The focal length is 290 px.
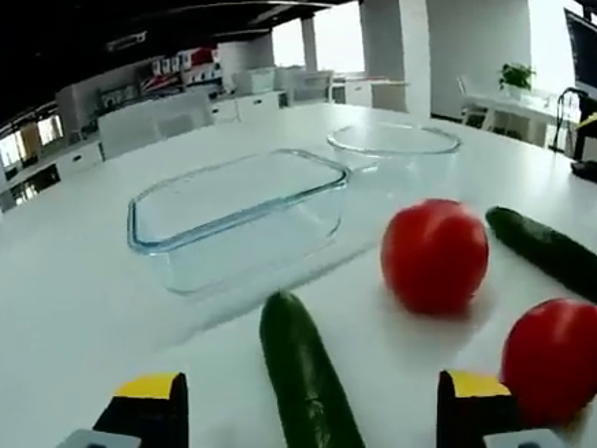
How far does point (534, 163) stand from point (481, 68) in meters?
4.431

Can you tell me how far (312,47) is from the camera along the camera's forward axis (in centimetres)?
534.7

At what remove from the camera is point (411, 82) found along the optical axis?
3518 millimetres

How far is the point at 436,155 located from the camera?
26.3 cm

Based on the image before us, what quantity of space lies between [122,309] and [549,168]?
0.674 m

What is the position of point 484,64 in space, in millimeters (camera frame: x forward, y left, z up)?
(3285, -2819, 2503)

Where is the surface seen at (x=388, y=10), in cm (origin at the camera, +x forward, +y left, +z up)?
(311.8, -122.2, 303.8)

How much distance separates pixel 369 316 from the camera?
18.1 centimetres

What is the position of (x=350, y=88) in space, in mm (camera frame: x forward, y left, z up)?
(2742, -524, 1416)

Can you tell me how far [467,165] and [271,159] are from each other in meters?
0.315

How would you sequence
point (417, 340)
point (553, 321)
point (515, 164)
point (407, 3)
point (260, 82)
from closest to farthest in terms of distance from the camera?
1. point (553, 321)
2. point (417, 340)
3. point (515, 164)
4. point (260, 82)
5. point (407, 3)

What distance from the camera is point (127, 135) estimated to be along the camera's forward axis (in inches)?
35.23

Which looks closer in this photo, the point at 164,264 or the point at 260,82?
the point at 164,264

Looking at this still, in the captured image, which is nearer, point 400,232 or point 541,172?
point 400,232

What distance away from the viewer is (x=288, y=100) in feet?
8.208

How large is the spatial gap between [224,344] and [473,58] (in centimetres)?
504.1

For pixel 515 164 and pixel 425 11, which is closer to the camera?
pixel 515 164

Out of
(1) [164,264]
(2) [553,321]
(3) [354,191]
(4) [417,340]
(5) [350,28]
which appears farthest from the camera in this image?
(5) [350,28]

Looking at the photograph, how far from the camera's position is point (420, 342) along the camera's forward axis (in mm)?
156

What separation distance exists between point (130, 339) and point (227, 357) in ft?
0.273

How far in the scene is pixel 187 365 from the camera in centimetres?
15.8

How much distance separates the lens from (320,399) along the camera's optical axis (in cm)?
10.5

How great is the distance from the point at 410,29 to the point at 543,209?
4149 mm
